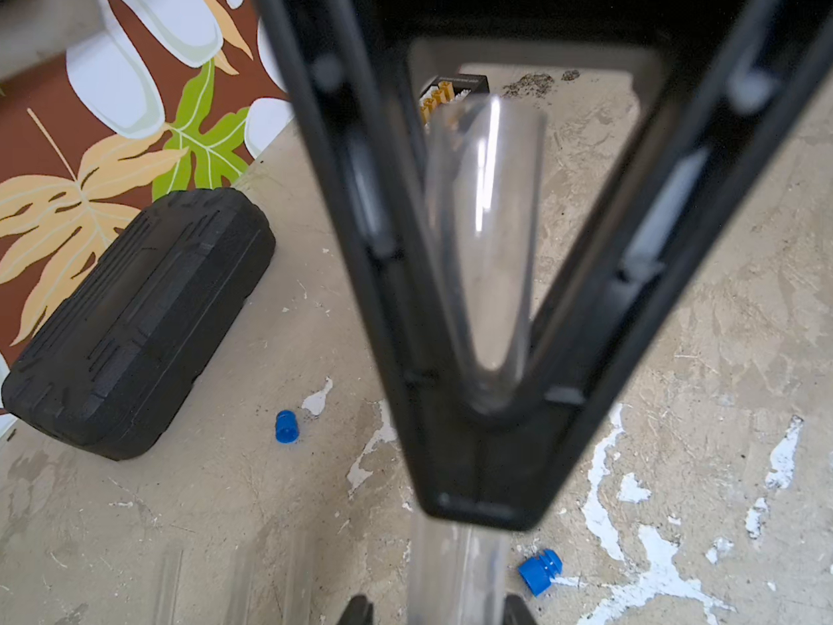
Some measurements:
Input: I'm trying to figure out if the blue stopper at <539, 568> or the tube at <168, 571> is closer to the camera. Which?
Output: blue stopper
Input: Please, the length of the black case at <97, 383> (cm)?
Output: 23.9
